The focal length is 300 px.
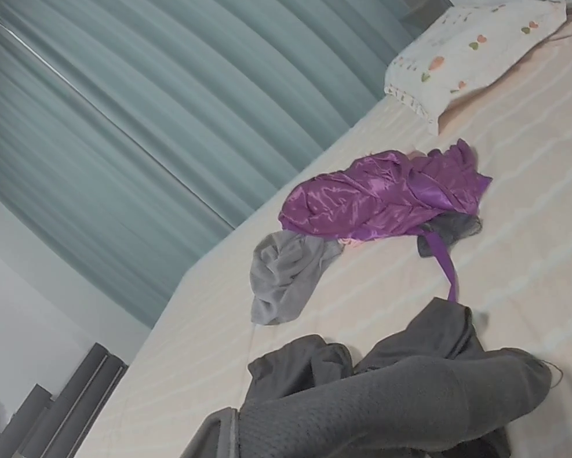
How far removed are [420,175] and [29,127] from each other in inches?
102.88

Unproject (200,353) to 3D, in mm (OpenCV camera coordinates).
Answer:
(-221, 330, 734)

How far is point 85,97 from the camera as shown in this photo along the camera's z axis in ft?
5.333

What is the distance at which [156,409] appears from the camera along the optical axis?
0.661 meters

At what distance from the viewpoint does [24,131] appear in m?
1.780

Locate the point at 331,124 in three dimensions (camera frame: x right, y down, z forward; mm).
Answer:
(254, -560, 1600)

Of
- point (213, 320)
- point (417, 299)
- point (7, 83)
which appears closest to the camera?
point (417, 299)

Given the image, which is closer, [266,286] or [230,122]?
[266,286]

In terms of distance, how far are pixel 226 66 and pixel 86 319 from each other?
2453 mm

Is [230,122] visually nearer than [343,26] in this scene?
No

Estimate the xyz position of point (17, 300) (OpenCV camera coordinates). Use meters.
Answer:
(-2.500, 0.632, 2.077)

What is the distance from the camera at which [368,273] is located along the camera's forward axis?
487 mm

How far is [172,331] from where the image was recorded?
1.087 meters

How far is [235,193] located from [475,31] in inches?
60.01

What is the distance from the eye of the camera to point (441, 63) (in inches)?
24.94

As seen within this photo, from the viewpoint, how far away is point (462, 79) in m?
0.595

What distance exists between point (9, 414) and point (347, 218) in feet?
9.943

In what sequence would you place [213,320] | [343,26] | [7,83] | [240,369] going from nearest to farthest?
[240,369]
[213,320]
[343,26]
[7,83]

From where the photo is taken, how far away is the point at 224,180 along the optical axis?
184.3cm

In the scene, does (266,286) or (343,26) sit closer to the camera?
(266,286)

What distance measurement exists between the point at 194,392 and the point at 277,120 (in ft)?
4.654

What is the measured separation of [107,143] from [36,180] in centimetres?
93.6

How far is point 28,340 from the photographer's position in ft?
6.555
